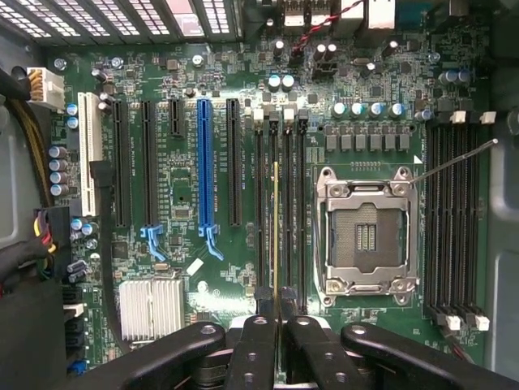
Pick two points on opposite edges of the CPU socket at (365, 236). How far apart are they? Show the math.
Actual size ≈ 8.3 cm
Opposite edges: (365, 181), (366, 294)
Apparent size = √((366 - 365)² + (294 - 181)²) = 113 px
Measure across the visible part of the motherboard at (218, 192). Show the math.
Actual size ≈ 31.6 cm
Opposite edges: (54, 194), (486, 190)
Apparent size = √((486 - 54)² + (194 - 190)²) = 432 px
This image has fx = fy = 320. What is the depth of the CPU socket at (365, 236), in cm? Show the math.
Depth = focal length · actual size / apparent size = 320 · 8.3 / 113 = 23.5 cm
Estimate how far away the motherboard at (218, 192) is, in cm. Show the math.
Depth = focal length · actual size / apparent size = 320 · 31.6 / 432 = 23.4 cm
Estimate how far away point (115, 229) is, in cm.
23.8
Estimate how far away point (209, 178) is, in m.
0.229
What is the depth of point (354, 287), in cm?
23.3
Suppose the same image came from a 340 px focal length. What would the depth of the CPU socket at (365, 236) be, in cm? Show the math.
Depth = focal length · actual size / apparent size = 340 · 8.3 / 113 = 25.0 cm
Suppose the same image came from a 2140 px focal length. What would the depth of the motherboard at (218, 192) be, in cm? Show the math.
Depth = focal length · actual size / apparent size = 2140 · 31.6 / 432 = 156.5 cm
